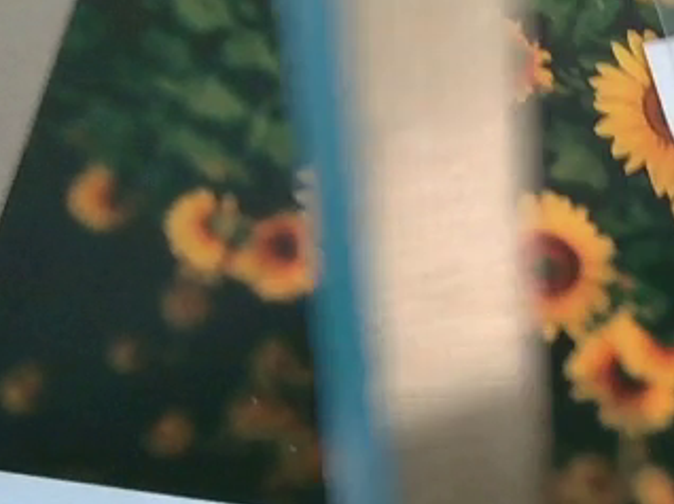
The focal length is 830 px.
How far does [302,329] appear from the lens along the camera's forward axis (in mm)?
293

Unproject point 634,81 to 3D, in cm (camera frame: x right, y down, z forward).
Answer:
(12.5, -7.2, 33.6)

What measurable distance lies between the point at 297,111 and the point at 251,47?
0.033m

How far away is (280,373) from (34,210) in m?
0.105

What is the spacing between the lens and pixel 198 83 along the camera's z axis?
1.081 feet

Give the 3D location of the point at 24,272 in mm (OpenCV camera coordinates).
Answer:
(-106, 7, 300)

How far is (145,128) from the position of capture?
0.321 meters

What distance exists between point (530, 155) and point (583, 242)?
41 mm

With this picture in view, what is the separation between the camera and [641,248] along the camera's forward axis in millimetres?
307

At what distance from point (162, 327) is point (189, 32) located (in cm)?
12.0

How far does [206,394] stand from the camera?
285 millimetres

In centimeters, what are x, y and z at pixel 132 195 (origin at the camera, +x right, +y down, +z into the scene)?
(-7.2, -2.0, 31.1)

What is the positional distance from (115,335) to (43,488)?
0.174 ft

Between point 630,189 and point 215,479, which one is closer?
point 215,479

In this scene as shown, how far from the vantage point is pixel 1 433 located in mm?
279

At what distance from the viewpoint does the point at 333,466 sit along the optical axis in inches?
10.86

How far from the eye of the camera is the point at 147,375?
0.287 m

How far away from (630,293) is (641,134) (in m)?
0.070

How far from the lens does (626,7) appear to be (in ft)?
1.149
